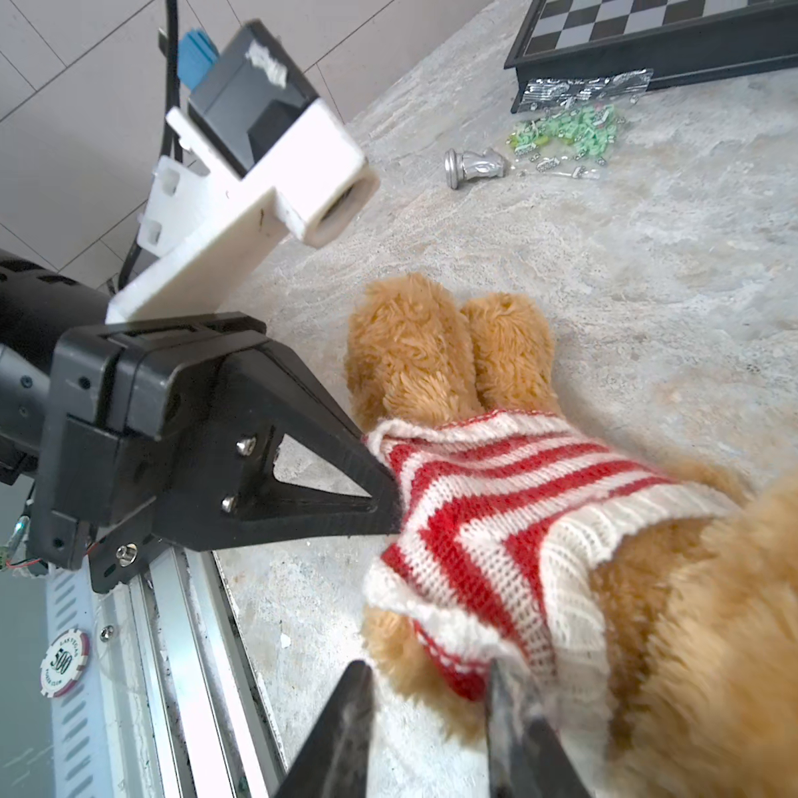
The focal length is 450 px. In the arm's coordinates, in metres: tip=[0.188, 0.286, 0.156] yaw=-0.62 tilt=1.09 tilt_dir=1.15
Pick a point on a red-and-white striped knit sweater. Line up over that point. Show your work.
Red-and-white striped knit sweater: at (525, 500)
Going straight down, the gripper lands at: (447, 696)
Error right in the picture ~ 0.024 m
Error up in the picture ~ 0.052 m
Picture right, in the arm's axes = (cos(yaw), sin(yaw)) = (cos(-0.62), sin(-0.62)) = (0.814, -0.581)
Picture up, in the arm's axes = (-sin(yaw), cos(yaw)) = (0.581, 0.814)
Move = error right * picture right + error up * picture up = 0.024 * (0.814, -0.581) + 0.052 * (0.581, 0.814) = (0.050, 0.028) m
Target = tip + move = (0.188, 0.286) + (0.050, 0.028) = (0.238, 0.314) m
Length of the move = sqrt(0.050**2 + 0.028**2) = 0.057 m
Lined up before moving (within 0.02 m)? 0.057 >= 0.02, so no
